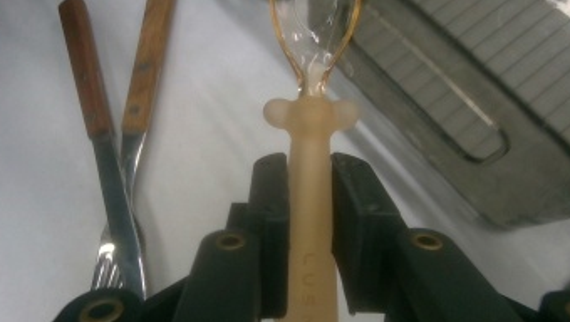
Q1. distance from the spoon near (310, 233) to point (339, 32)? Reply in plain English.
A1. Around 50 mm, point to point.

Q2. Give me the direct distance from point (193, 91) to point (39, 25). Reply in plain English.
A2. Close to 116 mm.

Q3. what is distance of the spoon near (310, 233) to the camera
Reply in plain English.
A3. It's 83 mm away.

